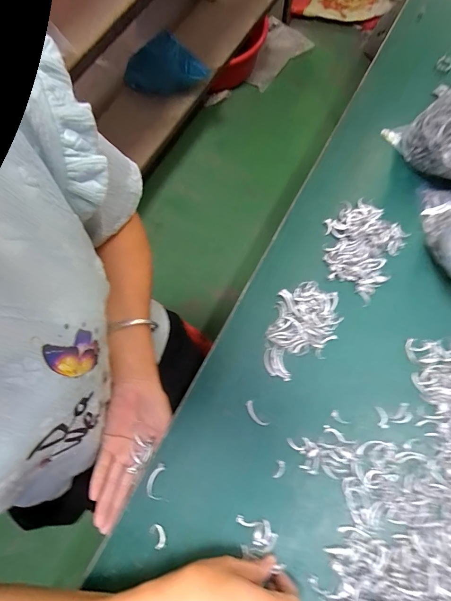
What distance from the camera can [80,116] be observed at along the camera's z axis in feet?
0.780

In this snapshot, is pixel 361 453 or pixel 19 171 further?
pixel 361 453

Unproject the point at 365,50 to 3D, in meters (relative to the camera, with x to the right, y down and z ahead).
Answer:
(0.574, -1.023, 1.352)

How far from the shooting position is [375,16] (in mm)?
1310

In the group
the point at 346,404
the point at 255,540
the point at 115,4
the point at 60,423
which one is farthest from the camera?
the point at 115,4

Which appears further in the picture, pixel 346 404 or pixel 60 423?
pixel 346 404

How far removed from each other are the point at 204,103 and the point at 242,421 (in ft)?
4.565

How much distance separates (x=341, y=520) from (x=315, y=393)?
0.121 m

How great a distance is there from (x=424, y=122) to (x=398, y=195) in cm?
8.8

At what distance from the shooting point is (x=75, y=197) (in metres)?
0.267

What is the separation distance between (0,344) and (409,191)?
0.481m

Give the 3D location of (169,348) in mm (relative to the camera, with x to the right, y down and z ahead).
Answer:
(-84, 73, 497)

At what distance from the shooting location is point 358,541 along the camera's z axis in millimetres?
317

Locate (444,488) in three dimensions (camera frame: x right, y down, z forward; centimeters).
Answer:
(21.9, 18.8, 33.0)

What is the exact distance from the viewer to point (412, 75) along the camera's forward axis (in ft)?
1.740

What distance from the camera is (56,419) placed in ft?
0.839

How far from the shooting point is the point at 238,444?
345 mm

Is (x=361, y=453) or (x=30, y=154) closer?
(x=30, y=154)

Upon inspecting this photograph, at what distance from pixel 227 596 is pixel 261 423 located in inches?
5.59

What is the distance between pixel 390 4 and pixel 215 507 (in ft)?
5.846

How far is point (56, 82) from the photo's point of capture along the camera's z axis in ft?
0.752

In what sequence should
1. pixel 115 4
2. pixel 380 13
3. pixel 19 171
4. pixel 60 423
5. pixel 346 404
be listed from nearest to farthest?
1. pixel 19 171
2. pixel 60 423
3. pixel 346 404
4. pixel 115 4
5. pixel 380 13

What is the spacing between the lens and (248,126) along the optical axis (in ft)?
4.605
